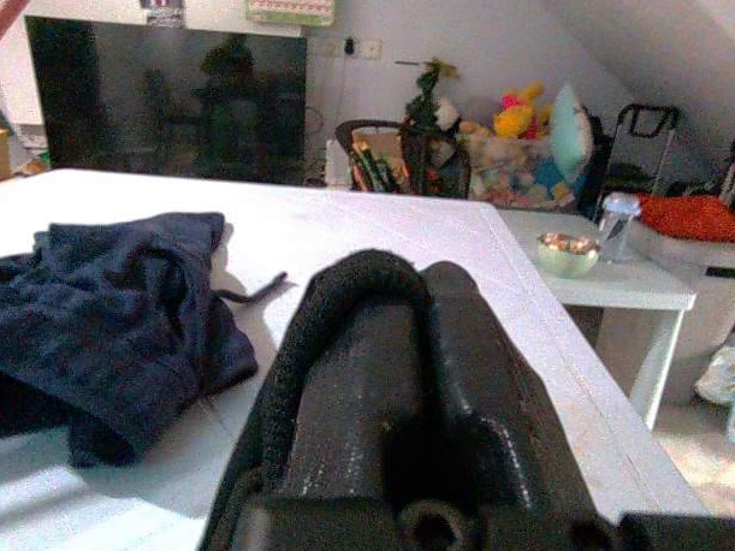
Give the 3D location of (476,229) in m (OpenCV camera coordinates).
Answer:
(0.160, -0.068, 0.716)

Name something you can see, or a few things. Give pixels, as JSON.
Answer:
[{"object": "dark television screen", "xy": [160, 99]}]

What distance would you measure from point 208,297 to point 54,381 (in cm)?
10.3

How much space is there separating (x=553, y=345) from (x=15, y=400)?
0.372 m

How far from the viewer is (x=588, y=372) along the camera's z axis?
37.6 centimetres

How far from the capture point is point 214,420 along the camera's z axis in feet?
0.916

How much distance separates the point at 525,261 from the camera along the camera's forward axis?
60.0 cm

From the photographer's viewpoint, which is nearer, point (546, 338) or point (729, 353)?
point (546, 338)

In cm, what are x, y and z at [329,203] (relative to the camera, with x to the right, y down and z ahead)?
(-6.0, -11.1, 76.2)

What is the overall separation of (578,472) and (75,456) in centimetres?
25.2

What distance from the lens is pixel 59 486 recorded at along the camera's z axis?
0.752 feet

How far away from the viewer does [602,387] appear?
358mm

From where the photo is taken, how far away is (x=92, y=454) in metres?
0.239

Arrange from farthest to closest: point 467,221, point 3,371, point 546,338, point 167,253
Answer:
point 467,221, point 546,338, point 167,253, point 3,371

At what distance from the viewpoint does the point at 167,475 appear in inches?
9.50

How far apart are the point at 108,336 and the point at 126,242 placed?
0.343 feet

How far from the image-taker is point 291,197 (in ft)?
2.538

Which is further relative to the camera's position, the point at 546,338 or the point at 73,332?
the point at 546,338
